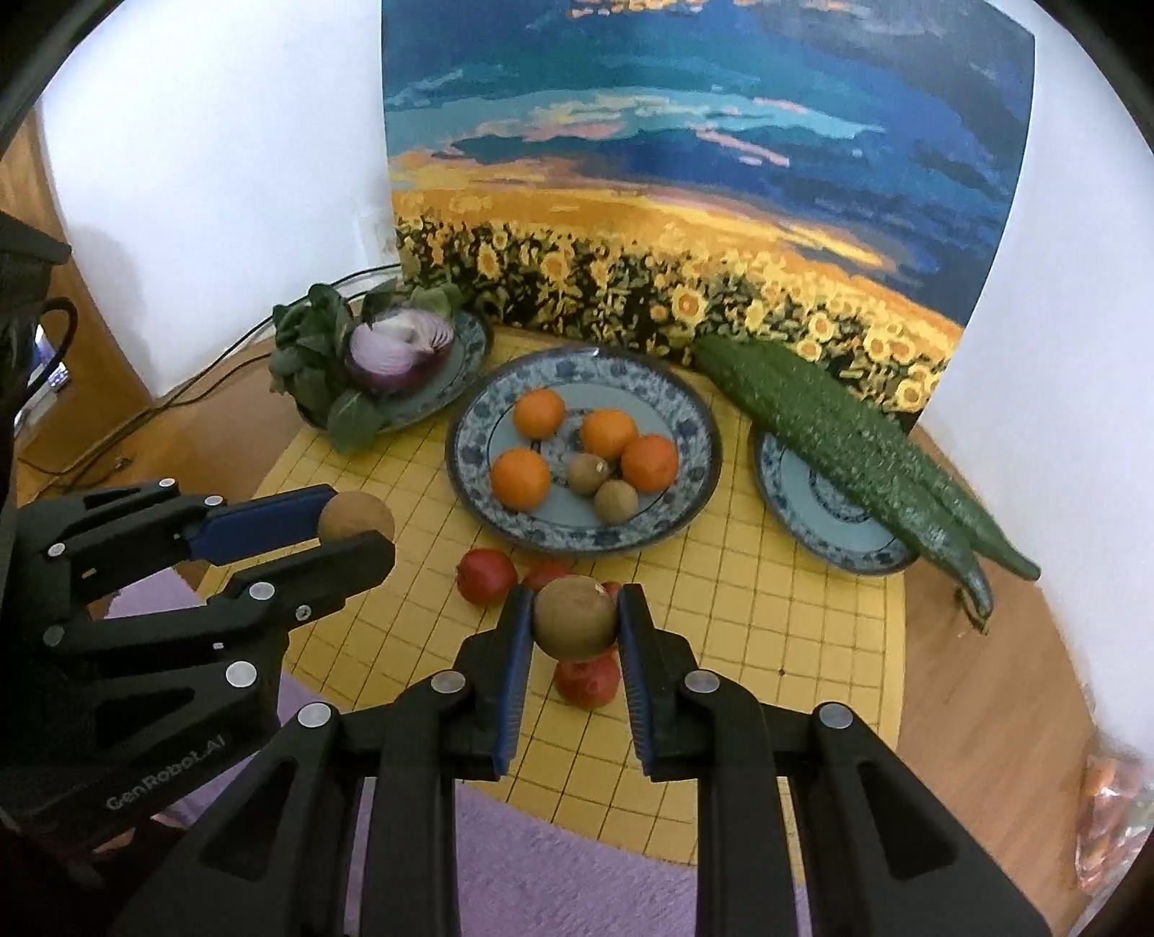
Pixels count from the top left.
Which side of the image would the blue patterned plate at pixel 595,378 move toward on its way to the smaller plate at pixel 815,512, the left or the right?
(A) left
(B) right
B

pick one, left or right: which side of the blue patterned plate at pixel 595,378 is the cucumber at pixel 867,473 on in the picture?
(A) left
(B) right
B

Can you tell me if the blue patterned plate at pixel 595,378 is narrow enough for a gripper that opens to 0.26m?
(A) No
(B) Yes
B

